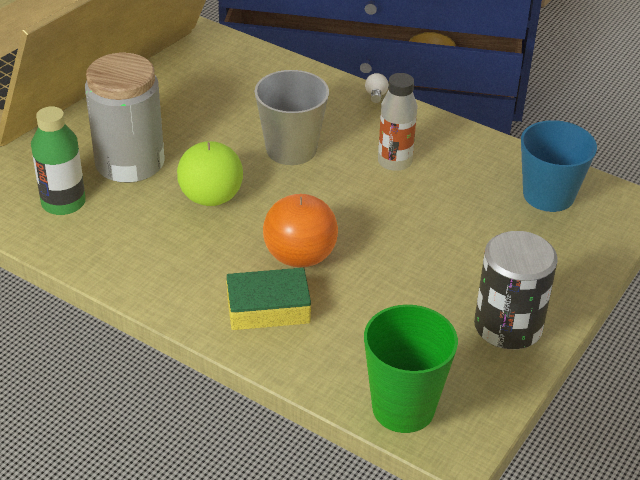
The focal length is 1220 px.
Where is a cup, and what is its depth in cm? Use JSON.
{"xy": [408, 350], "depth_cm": 122.4}
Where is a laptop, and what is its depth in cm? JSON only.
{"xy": [74, 48], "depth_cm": 147.3}
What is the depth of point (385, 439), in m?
1.202
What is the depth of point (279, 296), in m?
1.299
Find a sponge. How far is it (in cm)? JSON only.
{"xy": [268, 298], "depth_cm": 129.6}
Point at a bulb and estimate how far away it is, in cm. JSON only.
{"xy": [376, 86], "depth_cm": 160.6}
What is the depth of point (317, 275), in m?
1.372
